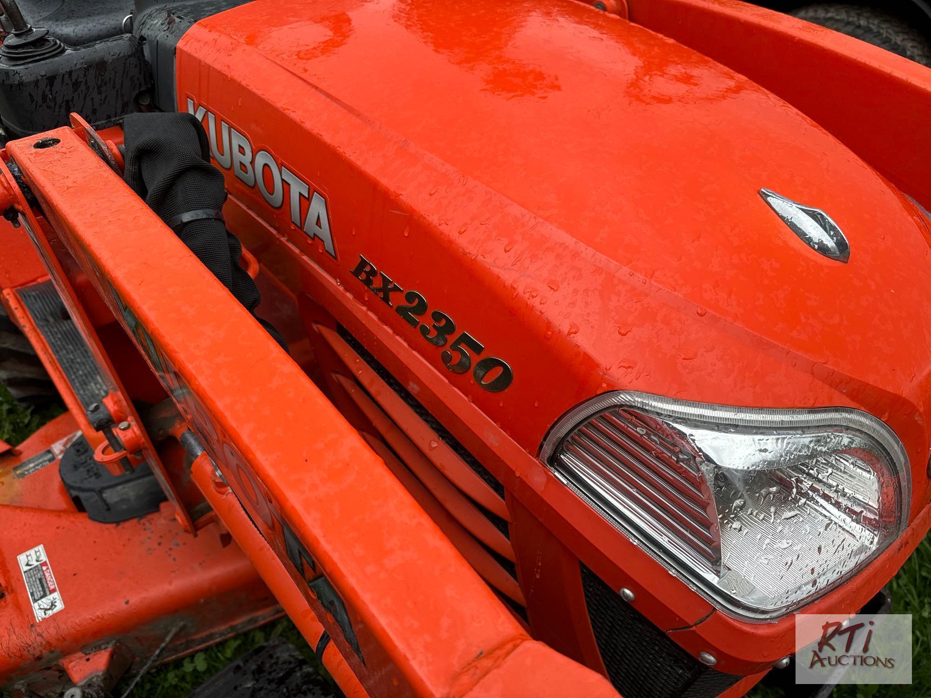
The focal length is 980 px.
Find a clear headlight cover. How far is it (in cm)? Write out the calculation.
Pixel: (739, 492)
Opposite edges: (541, 453), (904, 523)
Size in pixels = √((904 - 541)² + (523 - 453)²) = 370 px
True size ≈ 27.0 cm
Depth = focal length · true size / size in pixels = 980 · 27.0 / 370 = 71.5 cm
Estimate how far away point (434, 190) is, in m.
0.813
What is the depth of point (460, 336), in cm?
79.6
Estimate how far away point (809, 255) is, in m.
0.767
